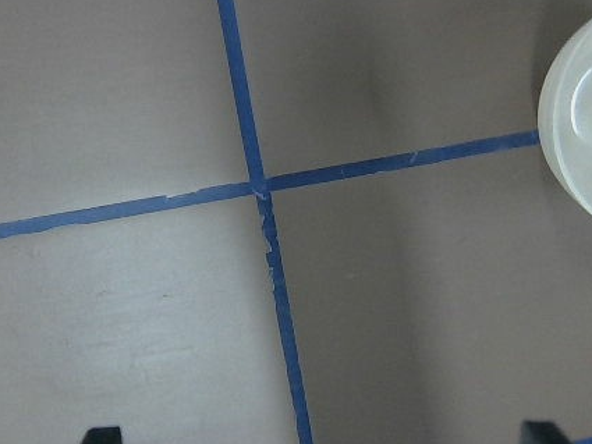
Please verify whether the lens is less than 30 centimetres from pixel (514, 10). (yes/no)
no
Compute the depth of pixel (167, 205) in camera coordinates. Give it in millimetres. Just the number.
424
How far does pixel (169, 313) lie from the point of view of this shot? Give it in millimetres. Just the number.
442
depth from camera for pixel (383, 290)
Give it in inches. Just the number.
17.8
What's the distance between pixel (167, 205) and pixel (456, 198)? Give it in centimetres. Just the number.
19.4
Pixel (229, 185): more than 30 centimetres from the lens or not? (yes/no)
yes
